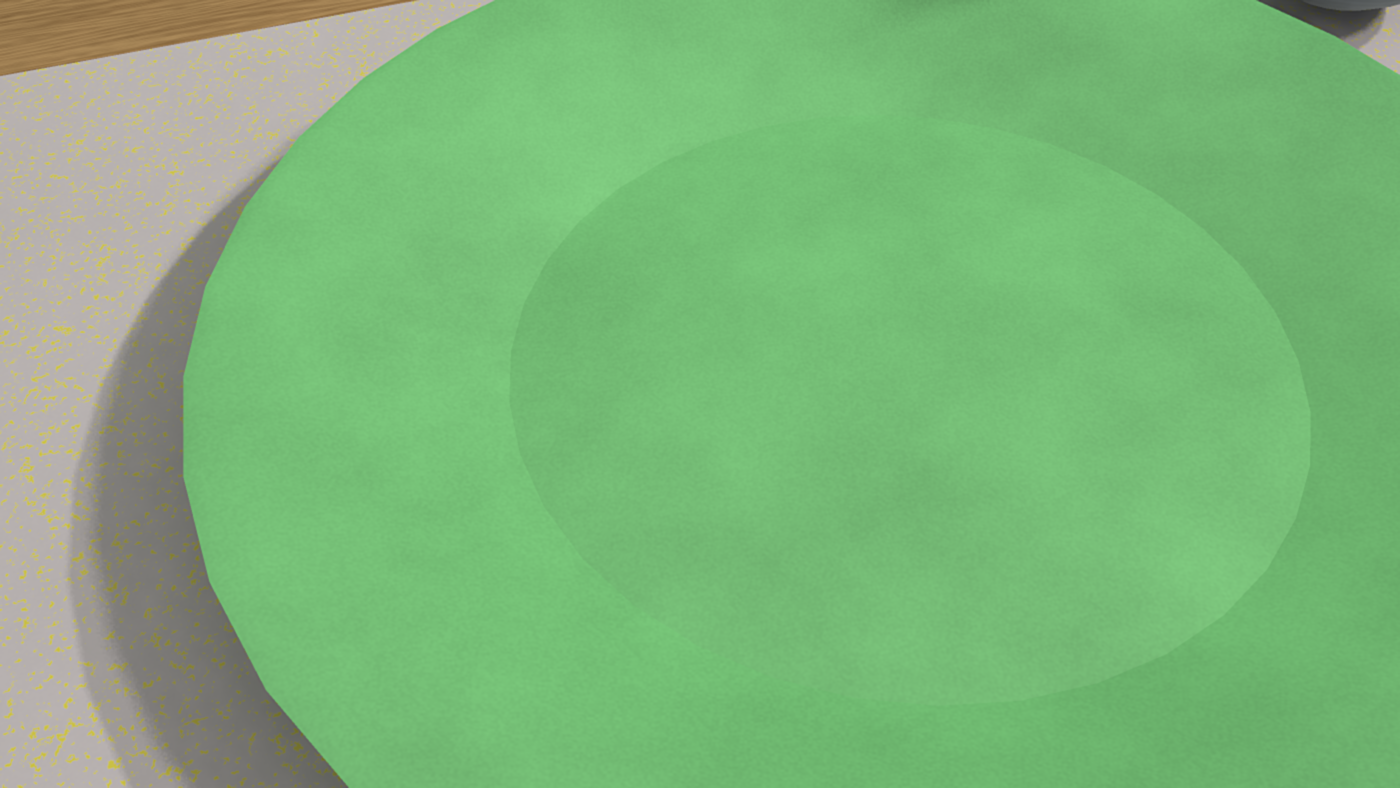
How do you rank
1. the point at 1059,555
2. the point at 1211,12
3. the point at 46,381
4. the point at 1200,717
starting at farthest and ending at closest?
1. the point at 1211,12
2. the point at 46,381
3. the point at 1059,555
4. the point at 1200,717

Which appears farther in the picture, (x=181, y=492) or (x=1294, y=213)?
(x=1294, y=213)

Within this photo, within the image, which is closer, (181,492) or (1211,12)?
(181,492)

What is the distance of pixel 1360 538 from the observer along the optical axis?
246mm

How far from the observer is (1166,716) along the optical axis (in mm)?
223

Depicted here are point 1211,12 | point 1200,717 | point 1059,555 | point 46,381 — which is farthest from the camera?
point 1211,12

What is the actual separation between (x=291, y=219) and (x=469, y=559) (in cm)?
8.9

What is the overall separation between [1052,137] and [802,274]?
0.244ft

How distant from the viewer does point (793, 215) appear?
308 millimetres

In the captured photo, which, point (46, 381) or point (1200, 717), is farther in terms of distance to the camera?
point (46, 381)

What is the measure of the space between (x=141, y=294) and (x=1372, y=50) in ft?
0.979

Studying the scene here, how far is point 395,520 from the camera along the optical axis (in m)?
0.244

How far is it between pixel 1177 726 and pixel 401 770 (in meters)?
0.119

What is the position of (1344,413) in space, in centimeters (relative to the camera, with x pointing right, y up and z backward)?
(12.1, -0.4, -26.7)

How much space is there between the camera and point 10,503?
10.31 inches

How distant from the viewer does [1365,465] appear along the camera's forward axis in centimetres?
25.7

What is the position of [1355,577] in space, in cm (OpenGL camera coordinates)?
(11.1, -3.1, -24.0)

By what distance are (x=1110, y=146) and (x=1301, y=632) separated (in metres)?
0.130

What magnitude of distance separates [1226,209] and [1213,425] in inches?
2.43

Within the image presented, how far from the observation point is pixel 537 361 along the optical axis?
11.01 inches

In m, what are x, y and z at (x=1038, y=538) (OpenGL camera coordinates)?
(0.060, -0.026, -0.250)

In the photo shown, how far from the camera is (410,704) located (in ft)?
0.704

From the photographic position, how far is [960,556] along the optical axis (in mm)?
248
